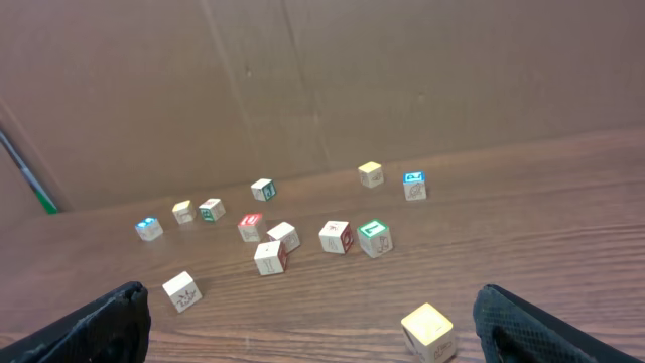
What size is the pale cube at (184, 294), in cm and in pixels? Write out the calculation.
True size ≈ 3.8 cm
Edges: (174, 278), (191, 304)
Size in the image = √((191 - 174)² + (304 - 278)²) = 31 px
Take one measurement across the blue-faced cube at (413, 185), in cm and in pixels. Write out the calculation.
True size ≈ 3.8 cm
Edges: (413, 173), (415, 199)
Size in the image = √((415 - 413)² + (199 - 173)²) = 26 px
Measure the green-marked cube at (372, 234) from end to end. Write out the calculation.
True size ≈ 4.0 cm
Edges: (367, 223), (383, 253)
Size in the image = √((383 - 367)² + (253 - 223)²) = 34 px
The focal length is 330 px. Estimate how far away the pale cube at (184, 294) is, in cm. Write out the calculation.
Depth = focal length × true size / size in the image = 330 × 3.8 / 31 = 40.5 cm
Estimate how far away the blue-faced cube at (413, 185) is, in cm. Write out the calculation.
Depth = focal length × true size / size in the image = 330 × 3.8 / 26 = 48.2 cm
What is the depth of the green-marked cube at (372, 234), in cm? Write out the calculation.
Depth = focal length × true size / size in the image = 330 × 4.0 / 34 = 38.8 cm
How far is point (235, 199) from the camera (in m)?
0.661
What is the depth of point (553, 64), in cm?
49.6
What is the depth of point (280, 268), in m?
0.407
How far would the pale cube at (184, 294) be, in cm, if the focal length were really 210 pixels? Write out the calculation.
Depth = focal length × true size / size in the image = 210 × 3.8 / 31 = 25.7 cm
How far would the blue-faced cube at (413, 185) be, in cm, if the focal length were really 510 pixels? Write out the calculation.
Depth = focal length × true size / size in the image = 510 × 3.8 / 26 = 74.5 cm
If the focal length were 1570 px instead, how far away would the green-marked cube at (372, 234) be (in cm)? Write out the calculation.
Depth = focal length × true size / size in the image = 1570 × 4.0 / 34 = 184.7 cm
